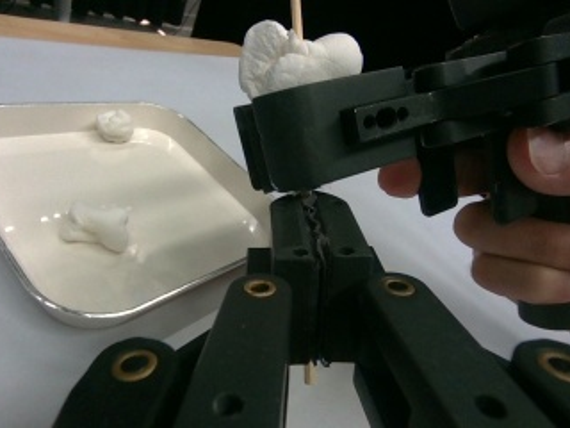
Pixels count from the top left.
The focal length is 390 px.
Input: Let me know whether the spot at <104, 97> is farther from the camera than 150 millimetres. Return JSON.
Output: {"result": true}
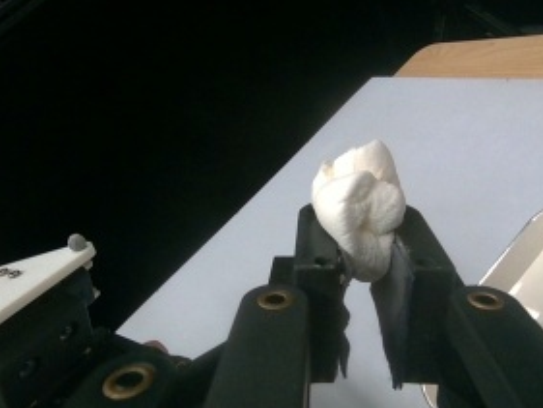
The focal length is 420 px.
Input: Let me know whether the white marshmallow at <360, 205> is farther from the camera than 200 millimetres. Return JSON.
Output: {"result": false}
